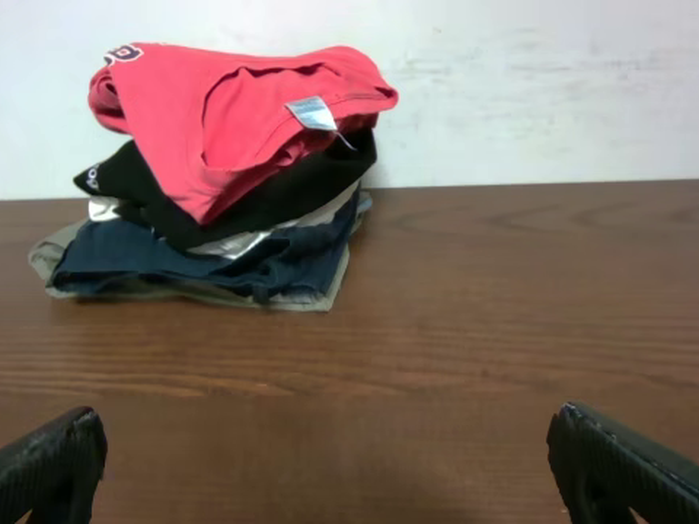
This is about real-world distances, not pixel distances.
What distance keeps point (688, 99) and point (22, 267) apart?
77.9 centimetres

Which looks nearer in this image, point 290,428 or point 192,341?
point 290,428

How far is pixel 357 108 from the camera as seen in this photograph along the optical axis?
1.282ft

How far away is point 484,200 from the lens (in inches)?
23.21

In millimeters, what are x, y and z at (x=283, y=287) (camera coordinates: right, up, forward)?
(-53, -20, 374)

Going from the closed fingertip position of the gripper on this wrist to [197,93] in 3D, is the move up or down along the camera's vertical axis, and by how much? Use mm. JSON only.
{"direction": "up", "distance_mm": 163}

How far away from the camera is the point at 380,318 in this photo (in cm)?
39.8

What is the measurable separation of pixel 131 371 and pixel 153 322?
5.9 cm

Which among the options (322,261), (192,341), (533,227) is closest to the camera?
(192,341)

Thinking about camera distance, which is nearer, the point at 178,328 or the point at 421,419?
the point at 421,419

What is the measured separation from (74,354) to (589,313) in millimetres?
418

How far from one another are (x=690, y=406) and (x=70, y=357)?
0.444 meters

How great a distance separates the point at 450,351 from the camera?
362 millimetres

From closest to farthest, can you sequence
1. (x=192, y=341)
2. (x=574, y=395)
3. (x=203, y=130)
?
(x=574, y=395) → (x=203, y=130) → (x=192, y=341)

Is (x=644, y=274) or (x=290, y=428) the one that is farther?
(x=644, y=274)

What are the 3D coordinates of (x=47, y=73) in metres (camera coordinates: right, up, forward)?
(-0.360, 0.225, 0.543)

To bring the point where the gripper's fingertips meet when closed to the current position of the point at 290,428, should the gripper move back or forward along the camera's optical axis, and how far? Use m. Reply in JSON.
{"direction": "forward", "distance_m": 0.207}

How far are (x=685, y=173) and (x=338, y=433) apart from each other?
1.952 ft

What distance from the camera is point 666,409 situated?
1.021 ft

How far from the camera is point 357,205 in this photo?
1.638 feet

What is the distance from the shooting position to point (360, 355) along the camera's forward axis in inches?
14.10

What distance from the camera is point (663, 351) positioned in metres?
0.357

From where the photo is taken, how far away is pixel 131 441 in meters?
0.293

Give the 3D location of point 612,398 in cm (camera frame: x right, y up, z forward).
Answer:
(17.4, -9.0, 32.0)

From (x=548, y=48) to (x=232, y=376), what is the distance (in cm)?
49.3

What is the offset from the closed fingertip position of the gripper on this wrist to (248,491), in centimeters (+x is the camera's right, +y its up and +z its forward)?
(-5.2, -9.7, 17.0)

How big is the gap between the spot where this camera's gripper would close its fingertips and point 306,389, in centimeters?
24.3
